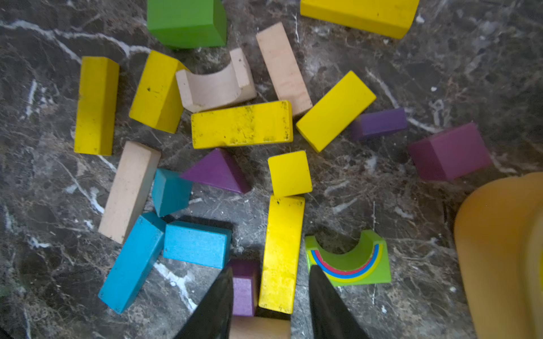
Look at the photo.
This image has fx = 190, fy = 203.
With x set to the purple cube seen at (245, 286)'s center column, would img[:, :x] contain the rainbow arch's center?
no
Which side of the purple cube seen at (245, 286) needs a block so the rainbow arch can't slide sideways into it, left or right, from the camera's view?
right
